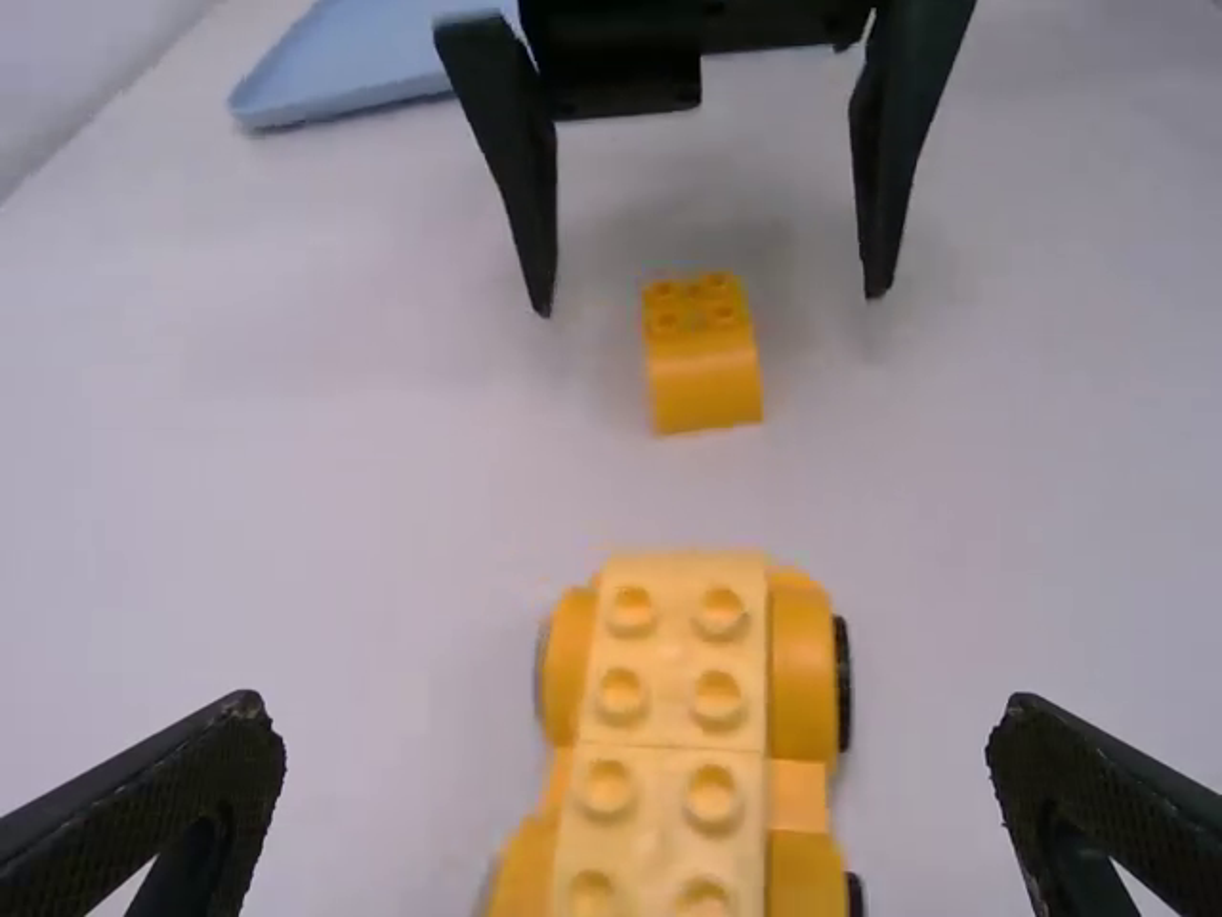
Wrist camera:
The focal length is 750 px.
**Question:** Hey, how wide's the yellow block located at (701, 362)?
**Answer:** 3.1 cm

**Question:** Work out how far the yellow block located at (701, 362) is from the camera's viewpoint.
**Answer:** 21.2 cm

